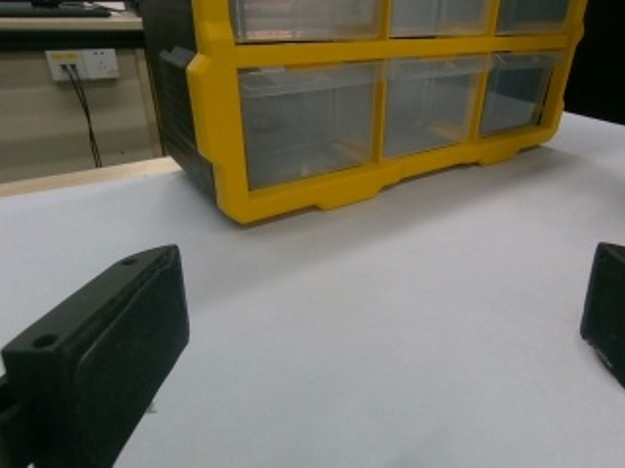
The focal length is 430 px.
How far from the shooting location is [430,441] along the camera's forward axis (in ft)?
0.521

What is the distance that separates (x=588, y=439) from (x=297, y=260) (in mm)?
176

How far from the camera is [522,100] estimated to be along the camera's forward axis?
1.427 ft

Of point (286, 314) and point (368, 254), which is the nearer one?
point (286, 314)

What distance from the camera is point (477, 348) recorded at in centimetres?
20.1

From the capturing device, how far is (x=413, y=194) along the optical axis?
1.184 feet

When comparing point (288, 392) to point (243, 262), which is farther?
point (243, 262)

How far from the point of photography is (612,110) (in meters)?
0.797

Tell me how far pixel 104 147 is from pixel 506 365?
1591 millimetres

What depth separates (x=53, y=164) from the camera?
4.791ft

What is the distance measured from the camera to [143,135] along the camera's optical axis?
156.1 cm

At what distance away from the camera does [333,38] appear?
0.283 metres

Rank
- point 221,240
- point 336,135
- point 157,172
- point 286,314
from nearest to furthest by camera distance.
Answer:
point 286,314 < point 221,240 < point 336,135 < point 157,172

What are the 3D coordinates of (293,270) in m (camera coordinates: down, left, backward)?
(0.022, 0.011, -0.262)

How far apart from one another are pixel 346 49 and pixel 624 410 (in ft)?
0.831

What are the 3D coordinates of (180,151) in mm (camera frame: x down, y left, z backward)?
(-66, 104, -343)

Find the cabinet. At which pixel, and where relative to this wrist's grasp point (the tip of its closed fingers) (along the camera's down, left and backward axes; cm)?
[211,125], offset (-7.2, 7.7, -14.3)

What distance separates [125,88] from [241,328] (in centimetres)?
148.1
